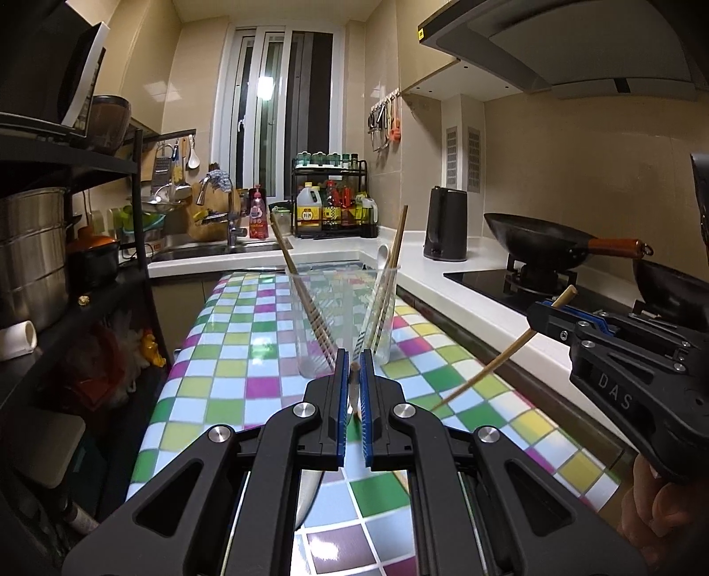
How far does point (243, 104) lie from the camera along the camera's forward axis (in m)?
1.250

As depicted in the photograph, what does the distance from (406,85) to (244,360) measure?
3.779 ft

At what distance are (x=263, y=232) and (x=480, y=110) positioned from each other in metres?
1.234

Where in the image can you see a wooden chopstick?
[354,385]

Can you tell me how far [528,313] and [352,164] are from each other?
1.412m

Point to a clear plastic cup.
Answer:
[341, 319]

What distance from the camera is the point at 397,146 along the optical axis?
108.5 cm

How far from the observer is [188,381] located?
0.325 metres

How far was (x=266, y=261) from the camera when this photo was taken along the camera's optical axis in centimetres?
91.2

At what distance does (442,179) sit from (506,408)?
43.55 inches

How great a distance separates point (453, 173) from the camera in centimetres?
107.4

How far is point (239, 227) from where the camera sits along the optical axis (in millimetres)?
1275

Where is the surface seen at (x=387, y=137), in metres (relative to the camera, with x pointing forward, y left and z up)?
(1.111, -0.149, 0.692)

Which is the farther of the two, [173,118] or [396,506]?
[173,118]

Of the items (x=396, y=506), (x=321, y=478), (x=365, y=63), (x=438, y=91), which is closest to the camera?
(x=396, y=506)

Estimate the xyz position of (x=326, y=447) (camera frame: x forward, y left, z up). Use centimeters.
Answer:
(6.7, 0.8, -4.5)

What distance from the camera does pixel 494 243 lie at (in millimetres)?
1073

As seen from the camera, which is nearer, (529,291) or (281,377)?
(281,377)

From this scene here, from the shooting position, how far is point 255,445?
0.068 m
